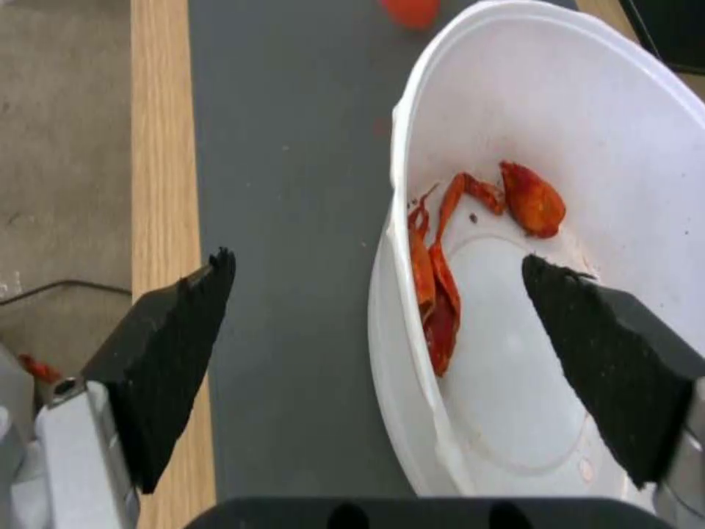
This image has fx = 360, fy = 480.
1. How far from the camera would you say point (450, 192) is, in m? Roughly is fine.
approx. 0.24 meters
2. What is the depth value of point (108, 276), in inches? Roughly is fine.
approx. 34 inches
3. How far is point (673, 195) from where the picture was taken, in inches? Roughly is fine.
approx. 8 inches
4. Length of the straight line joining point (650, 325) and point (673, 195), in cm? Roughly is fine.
approx. 18 centimeters
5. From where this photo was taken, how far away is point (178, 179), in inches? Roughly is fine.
approx. 8 inches
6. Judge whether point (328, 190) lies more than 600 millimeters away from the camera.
no
